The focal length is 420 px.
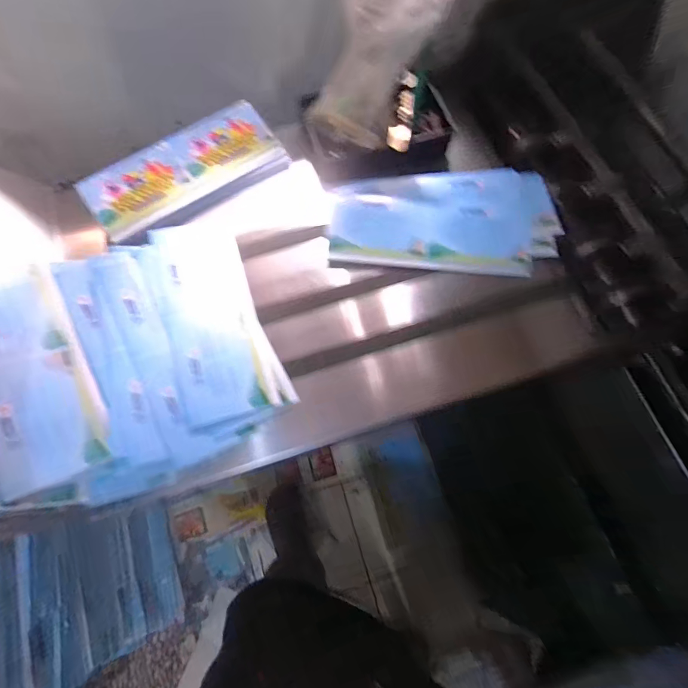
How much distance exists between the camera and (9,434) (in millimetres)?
455

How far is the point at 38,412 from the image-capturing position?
474mm

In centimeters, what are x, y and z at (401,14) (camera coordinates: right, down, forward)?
(7.6, -43.9, 55.3)

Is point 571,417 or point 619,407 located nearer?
point 619,407

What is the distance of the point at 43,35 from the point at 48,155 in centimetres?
20.9

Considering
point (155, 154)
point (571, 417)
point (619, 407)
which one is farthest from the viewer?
point (571, 417)

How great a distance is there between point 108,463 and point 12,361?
16.5 cm

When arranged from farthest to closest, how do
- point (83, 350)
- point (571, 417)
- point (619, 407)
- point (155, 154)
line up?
point (571, 417) > point (619, 407) > point (155, 154) > point (83, 350)

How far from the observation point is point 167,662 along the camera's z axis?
3.807 feet

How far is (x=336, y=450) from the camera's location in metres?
1.37

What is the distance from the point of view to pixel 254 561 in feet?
4.13

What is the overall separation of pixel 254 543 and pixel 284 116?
1174mm

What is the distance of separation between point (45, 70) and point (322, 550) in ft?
4.33

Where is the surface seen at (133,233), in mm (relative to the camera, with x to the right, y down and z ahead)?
(-317, -166, 625)

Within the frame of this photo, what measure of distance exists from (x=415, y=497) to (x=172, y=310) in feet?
3.35

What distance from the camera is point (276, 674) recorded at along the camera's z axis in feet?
1.72

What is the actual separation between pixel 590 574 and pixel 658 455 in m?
0.33

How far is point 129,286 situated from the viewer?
0.57 meters

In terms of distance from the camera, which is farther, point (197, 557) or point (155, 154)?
point (197, 557)

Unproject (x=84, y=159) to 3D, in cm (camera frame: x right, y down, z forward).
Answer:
(-52.7, -37.4, 84.2)

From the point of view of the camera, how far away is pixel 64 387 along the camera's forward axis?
500 millimetres

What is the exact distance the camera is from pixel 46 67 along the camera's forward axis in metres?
0.71

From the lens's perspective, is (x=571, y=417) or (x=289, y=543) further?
(x=289, y=543)
